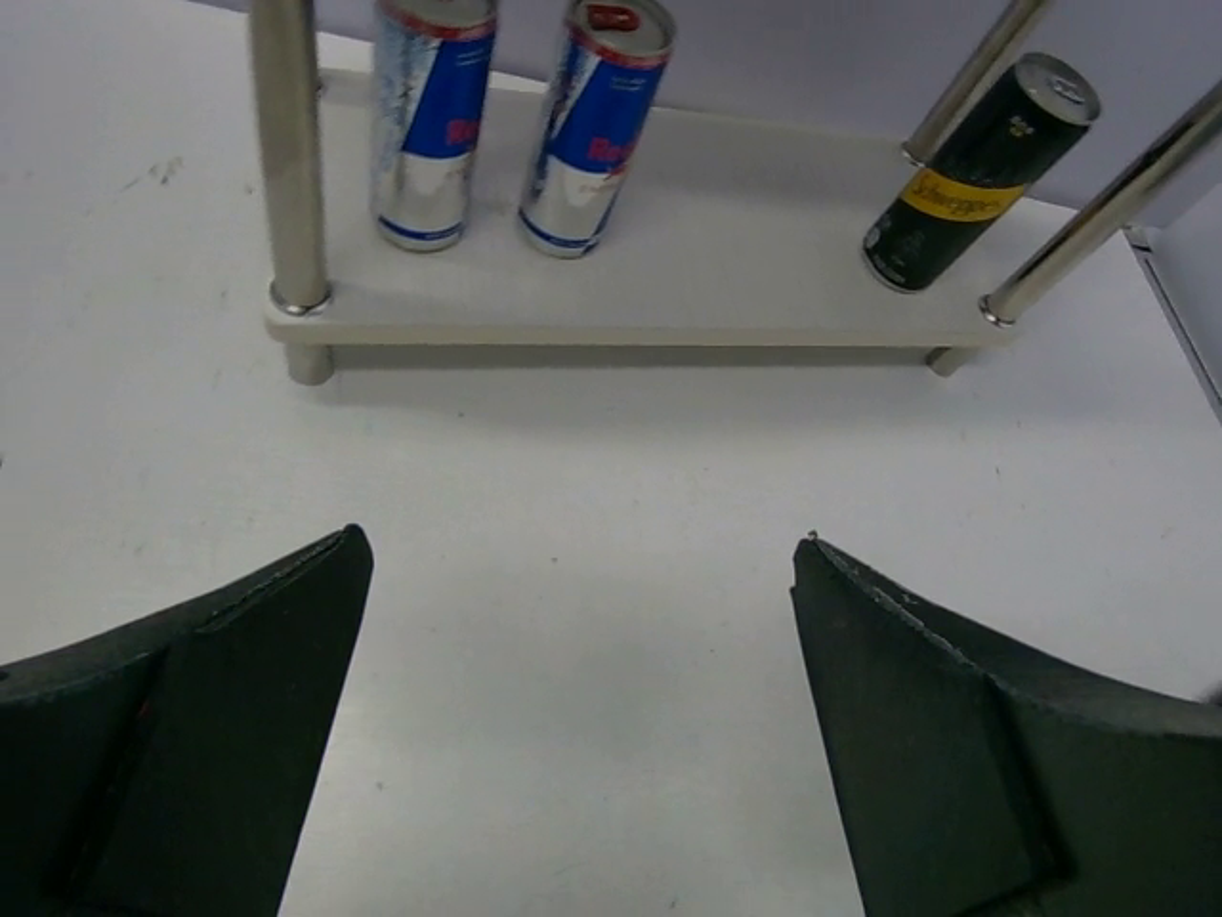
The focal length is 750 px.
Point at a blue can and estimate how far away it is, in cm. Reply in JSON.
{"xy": [430, 42], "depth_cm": 30.6}
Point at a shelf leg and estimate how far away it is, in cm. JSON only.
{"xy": [312, 363], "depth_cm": 41.0}
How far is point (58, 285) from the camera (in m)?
0.411
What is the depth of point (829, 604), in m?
0.126
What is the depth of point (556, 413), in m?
0.463
